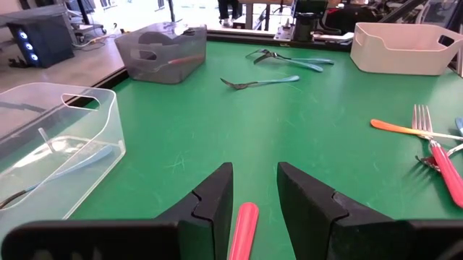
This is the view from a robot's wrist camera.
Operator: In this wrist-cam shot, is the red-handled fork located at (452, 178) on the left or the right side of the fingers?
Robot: Right.
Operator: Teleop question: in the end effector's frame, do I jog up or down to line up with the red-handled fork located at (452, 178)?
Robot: Down.
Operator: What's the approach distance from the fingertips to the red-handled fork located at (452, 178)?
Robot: Roughly 13.3 centimeters.
